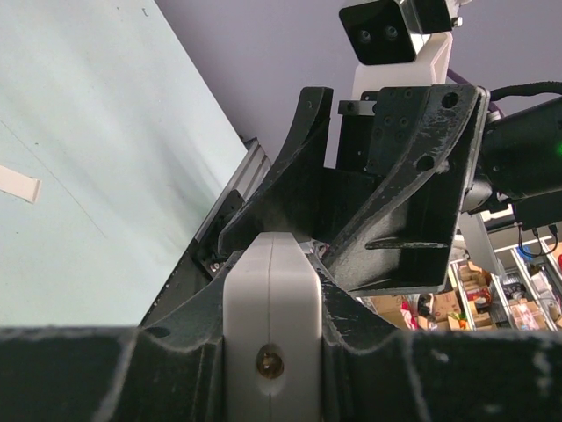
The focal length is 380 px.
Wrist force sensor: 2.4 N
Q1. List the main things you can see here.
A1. Gripper, pale surface, light strip, black robot parts, cables, shelves, boxes

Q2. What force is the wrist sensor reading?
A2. 2.4 N

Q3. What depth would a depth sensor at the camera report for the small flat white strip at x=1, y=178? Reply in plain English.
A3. The camera depth at the small flat white strip at x=1, y=178 is 13.7 inches.

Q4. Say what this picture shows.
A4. It shows a close view from a robot's gripper over a pale surface, with other robot parts and cluttered shelves in the background.

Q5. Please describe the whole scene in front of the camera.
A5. A black and white gripper is seen close up at the bottom, beside a pale, nearly bare surface with a small light strip on it. More black robot hardware with cables is on the right. Behind it, shelves filled with boxes and other items stand near a plain greyish-purple wall.

